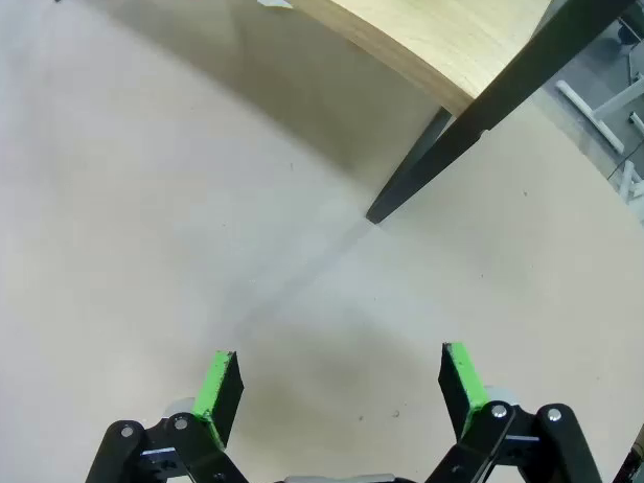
closest to lens, the spot at pixel (274, 151) or the spot at pixel (478, 410) ... The spot at pixel (478, 410).
measured depth of the spot at pixel (83, 299) ... 234 mm.
closest between the spot at pixel (470, 8) and the spot at pixel (440, 288) ... The spot at pixel (470, 8).
the spot at pixel (608, 278) camera range ... 292 mm.
camera range to the spot at pixel (52, 5) ... 269 mm.
